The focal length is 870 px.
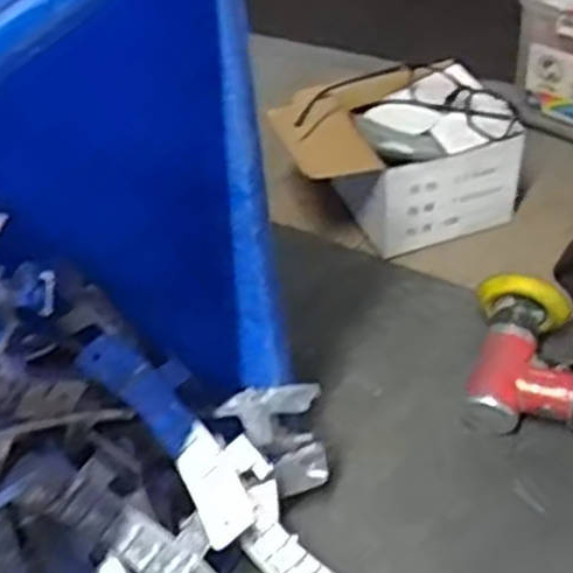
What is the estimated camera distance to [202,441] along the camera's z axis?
52.9 cm

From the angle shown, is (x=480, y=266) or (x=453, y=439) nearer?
(x=453, y=439)

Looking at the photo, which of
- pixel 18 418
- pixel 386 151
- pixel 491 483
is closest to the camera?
pixel 18 418

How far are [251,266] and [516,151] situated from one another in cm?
35.5

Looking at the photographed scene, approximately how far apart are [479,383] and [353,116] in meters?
0.271

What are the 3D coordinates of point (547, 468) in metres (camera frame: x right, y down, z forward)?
(0.186, 0.130, 0.621)

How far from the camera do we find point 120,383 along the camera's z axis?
0.544 m

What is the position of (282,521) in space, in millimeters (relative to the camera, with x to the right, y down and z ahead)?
(-2, 155, 567)

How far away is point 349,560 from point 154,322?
0.673ft

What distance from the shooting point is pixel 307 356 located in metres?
0.704

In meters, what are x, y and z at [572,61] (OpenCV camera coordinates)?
(0.273, -0.214, 0.846)

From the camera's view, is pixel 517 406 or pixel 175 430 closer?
pixel 175 430

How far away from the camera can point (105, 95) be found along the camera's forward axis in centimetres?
52.5

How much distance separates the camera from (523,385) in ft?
2.051

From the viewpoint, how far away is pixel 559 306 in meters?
0.661

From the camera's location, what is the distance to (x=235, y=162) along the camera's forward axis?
44.9 cm

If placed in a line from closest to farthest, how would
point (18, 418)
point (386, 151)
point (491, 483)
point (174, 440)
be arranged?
point (18, 418) < point (174, 440) < point (491, 483) < point (386, 151)

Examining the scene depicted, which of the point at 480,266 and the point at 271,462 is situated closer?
the point at 271,462

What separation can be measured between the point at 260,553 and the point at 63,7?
0.354 m

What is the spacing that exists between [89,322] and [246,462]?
136 millimetres

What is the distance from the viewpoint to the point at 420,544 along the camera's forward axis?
1.914 feet

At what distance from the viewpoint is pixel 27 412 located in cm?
48.3

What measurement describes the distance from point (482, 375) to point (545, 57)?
37.9cm
